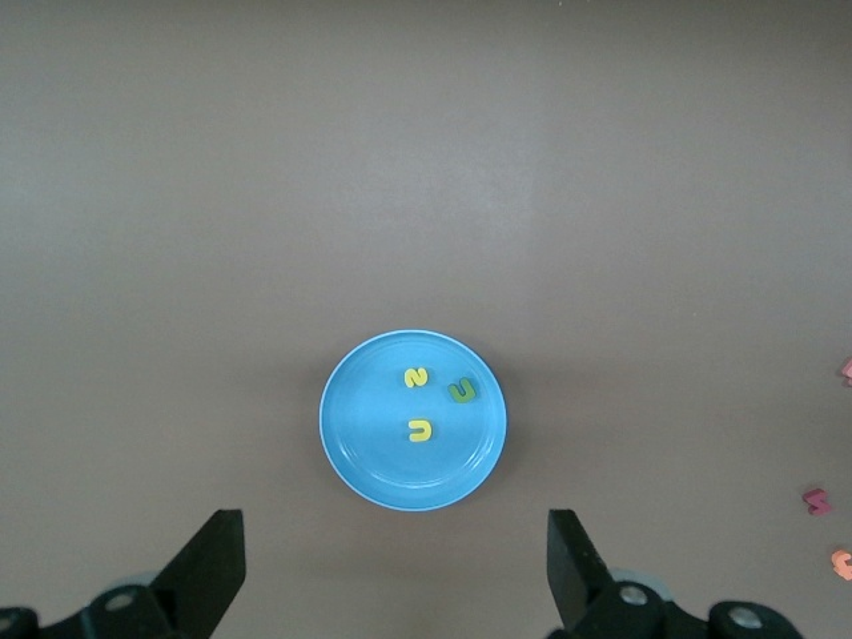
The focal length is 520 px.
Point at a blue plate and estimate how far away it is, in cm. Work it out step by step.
Pixel: (413, 438)
Opposite edges: (320, 420), (506, 420)
Apparent span = 506 - 320 = 186 px
Physical span ≈ 19.7 cm
Depth = focal length · physical span / apparent span = 520 · 19.7 / 186 = 55.1 cm
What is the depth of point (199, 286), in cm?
55.8
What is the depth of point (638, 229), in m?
0.538
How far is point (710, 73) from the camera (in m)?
0.517
